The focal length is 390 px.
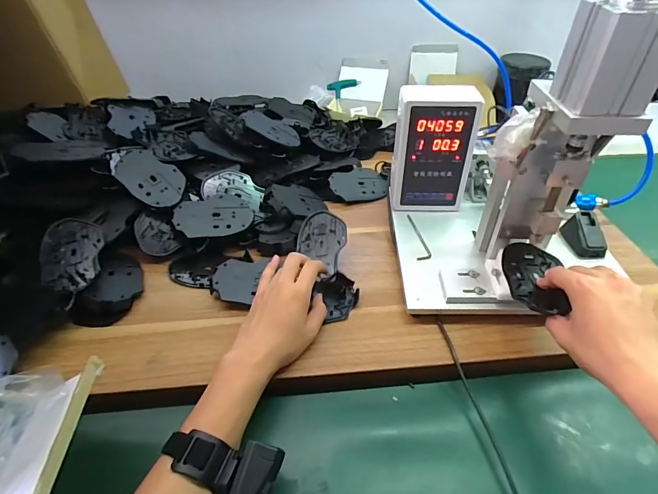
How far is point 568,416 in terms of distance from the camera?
42.6 cm

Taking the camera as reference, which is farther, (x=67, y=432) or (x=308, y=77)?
(x=308, y=77)

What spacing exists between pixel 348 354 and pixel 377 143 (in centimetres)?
53.3

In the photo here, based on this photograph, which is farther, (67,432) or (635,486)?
(635,486)

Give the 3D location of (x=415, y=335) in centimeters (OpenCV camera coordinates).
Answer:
(10.6, 10.9, 47.5)

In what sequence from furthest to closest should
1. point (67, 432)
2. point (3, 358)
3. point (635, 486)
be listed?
point (3, 358) → point (635, 486) → point (67, 432)

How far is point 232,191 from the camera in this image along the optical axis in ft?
2.06

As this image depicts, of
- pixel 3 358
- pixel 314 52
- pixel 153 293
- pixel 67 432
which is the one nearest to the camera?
pixel 67 432

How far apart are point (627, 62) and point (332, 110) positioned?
69.3 cm

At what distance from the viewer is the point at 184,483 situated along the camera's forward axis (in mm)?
335

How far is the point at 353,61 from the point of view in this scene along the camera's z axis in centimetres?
100.4

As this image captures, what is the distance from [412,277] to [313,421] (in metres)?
0.22

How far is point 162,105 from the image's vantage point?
0.80 meters

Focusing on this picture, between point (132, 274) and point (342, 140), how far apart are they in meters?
0.46

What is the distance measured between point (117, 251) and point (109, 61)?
1.976ft

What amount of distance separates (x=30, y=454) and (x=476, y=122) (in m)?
0.61

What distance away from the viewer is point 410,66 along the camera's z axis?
1.01 m

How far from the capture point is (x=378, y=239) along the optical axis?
25.24 inches

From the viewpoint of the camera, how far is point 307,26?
3.191ft

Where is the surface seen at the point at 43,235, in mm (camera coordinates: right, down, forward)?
(-392, -15, 554)

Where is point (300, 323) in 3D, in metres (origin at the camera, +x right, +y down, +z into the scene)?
(-0.032, 0.087, 0.445)

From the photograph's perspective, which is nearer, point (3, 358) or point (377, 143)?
point (3, 358)

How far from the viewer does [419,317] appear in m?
0.49
